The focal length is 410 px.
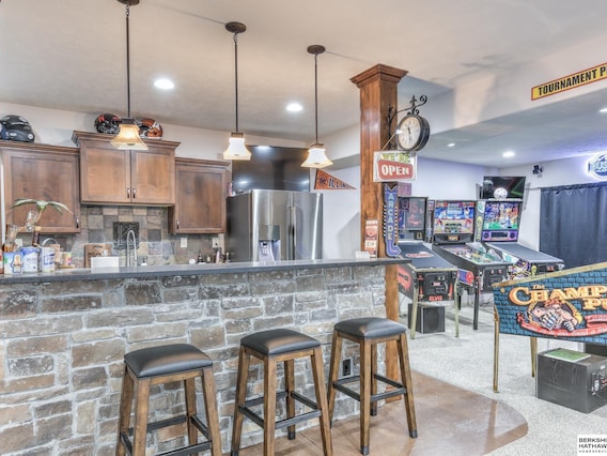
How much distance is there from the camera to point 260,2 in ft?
8.17

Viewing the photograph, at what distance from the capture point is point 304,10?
255 centimetres

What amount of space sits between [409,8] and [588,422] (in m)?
2.98

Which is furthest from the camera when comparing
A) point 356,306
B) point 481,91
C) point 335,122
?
point 335,122

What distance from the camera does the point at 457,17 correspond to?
2.62 meters

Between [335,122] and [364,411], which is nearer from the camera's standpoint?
[364,411]

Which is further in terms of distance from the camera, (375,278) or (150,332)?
(375,278)

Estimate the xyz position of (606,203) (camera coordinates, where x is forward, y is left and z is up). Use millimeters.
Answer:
(6121, -4691, 371)

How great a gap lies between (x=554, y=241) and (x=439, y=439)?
562 cm

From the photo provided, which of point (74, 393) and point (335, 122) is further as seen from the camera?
point (335, 122)

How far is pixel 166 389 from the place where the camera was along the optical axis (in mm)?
2276

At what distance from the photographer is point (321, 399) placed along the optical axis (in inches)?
86.2

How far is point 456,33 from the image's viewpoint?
283 cm

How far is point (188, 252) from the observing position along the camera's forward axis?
17.5ft

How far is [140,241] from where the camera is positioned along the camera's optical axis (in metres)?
5.07

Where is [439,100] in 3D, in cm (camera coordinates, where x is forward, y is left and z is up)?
(413, -141, 131)

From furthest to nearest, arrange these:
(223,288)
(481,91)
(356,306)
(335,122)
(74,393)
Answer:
1. (335,122)
2. (481,91)
3. (356,306)
4. (223,288)
5. (74,393)

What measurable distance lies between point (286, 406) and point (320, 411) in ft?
1.49

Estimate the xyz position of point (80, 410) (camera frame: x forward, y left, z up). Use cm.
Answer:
(206, 111, -91)

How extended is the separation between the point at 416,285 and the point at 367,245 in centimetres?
191

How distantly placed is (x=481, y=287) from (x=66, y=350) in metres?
4.76

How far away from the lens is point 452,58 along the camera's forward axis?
323cm

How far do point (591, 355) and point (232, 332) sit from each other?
108 inches
